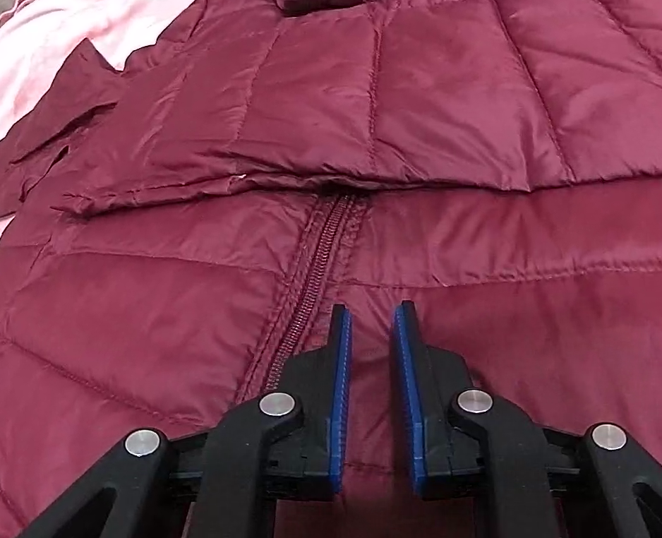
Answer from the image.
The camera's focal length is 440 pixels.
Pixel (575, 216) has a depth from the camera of 0.13 m.
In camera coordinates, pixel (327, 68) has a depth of 0.20 m.
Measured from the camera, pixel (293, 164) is 0.17 m away.
